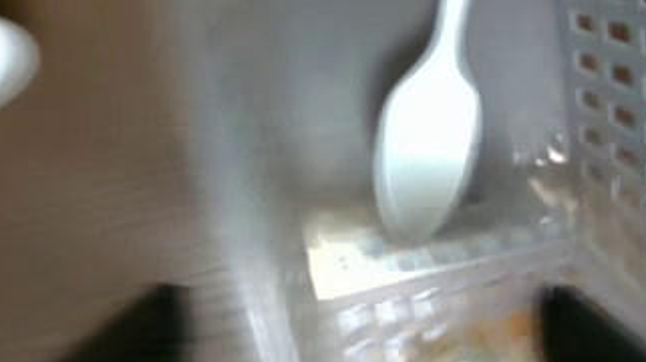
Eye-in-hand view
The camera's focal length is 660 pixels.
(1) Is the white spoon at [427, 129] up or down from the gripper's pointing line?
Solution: It's down in the gripper's frame.
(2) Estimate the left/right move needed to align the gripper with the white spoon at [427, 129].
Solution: About 1.1 inches right.
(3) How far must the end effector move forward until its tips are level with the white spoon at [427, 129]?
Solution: About 5.3 inches along the axis.
